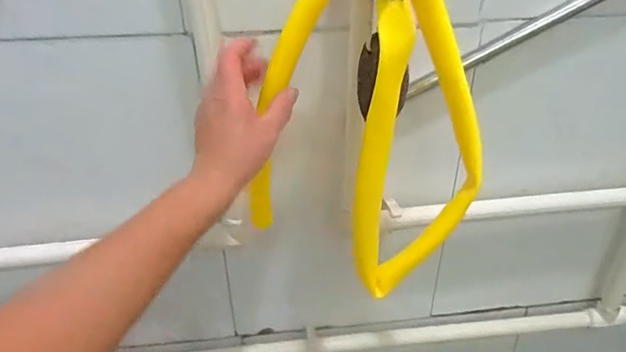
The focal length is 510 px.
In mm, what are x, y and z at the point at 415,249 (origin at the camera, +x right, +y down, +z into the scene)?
(102, 73, 496)

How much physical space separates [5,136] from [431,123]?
0.509 meters

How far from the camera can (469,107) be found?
1.425 ft

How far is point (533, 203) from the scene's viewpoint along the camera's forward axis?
2.182 ft

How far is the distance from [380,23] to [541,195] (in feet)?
1.334

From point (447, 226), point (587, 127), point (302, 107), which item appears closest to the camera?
point (447, 226)

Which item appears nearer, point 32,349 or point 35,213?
point 32,349

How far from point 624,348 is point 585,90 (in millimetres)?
593

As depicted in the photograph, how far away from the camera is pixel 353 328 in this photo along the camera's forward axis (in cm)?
75.1

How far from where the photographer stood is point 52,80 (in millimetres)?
634

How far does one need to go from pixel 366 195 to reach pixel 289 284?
29.4 centimetres

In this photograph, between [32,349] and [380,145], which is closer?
[32,349]

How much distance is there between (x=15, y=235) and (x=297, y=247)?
0.361 metres

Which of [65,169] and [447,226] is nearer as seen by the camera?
[447,226]

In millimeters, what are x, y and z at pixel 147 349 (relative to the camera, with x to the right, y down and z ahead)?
(-234, 246, 717)

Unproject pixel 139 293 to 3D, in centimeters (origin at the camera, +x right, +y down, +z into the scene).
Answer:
(-12.3, 8.3, 36.1)

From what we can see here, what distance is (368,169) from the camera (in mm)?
432

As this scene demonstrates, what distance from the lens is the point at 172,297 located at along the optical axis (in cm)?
72.2

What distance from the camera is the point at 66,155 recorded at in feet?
2.219

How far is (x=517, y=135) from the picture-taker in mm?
625

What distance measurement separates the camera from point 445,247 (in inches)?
27.63

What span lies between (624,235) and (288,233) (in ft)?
1.622

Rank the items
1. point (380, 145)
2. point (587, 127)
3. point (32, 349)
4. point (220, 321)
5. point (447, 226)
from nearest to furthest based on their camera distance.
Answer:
point (32, 349) < point (380, 145) < point (447, 226) < point (587, 127) < point (220, 321)
